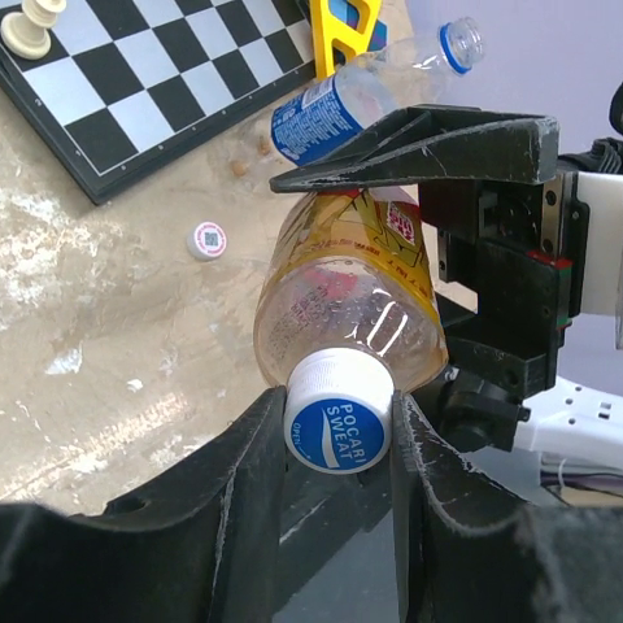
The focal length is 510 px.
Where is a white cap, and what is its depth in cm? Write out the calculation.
Pixel: (208, 239)
Endpoints: (187, 241), (226, 241)
Apparent span = 226 - 187 = 39 px
True span ≈ 3.1 cm
Depth = focal length · true span / apparent span = 510 · 3.1 / 39 = 40.5 cm
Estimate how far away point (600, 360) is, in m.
0.725
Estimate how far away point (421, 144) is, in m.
0.200
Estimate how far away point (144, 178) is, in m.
0.360
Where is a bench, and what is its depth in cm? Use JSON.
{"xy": [60, 338], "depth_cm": 32.5}
